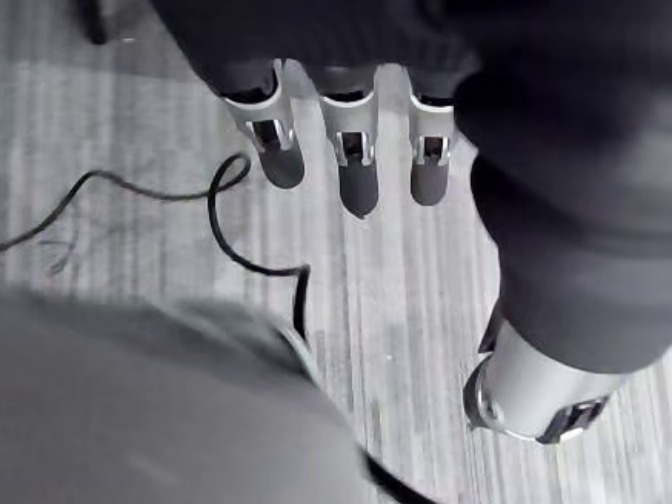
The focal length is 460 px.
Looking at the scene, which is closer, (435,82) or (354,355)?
(435,82)

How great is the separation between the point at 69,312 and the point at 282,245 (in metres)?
0.327

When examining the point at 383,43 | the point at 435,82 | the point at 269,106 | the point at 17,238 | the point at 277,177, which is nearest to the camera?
the point at 383,43

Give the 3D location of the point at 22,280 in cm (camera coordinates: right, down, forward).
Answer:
(-31.5, 3.0, 52.8)

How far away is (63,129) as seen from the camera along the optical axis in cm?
55.8

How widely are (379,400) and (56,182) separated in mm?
437

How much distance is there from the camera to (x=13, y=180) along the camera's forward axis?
0.541 meters

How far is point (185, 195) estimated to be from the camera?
0.570 metres

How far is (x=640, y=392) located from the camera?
65.7 centimetres

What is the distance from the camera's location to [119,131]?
56.9 centimetres

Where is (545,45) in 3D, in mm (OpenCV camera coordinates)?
(23, -23, 48)

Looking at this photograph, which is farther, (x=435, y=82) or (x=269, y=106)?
(x=269, y=106)

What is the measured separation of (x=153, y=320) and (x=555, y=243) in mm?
259

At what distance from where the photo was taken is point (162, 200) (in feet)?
1.860

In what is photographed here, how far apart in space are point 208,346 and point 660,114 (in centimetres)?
23.6

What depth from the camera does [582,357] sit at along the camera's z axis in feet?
0.217

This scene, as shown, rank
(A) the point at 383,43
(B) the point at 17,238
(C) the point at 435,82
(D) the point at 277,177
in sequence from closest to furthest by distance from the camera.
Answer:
(A) the point at 383,43 < (C) the point at 435,82 < (D) the point at 277,177 < (B) the point at 17,238

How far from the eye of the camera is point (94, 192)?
554mm

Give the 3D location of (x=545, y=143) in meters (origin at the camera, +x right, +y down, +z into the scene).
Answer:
(0.026, -0.013, 0.054)

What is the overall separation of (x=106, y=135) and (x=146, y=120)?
4.5cm

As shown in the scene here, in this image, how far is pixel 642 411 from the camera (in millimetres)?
653

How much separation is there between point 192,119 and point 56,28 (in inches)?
6.45

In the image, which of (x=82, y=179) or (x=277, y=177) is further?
(x=82, y=179)
